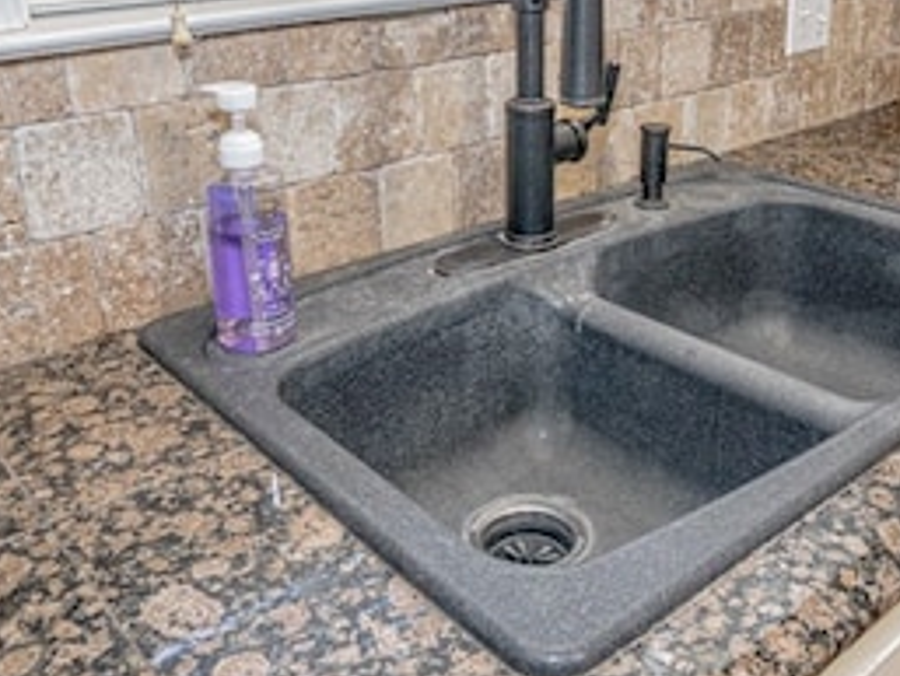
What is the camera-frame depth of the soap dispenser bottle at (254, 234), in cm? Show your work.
Edge pixels: (237, 81), (256, 355)
Physical size across the view ≈ 23.1 cm
Size in the image = √((256 − 237)² + (355 − 81)²) = 275 px
Focal length ≈ 970 px
Depth = focal length × physical size / size in the image = 970 × 23.1 / 275 = 81.5 cm
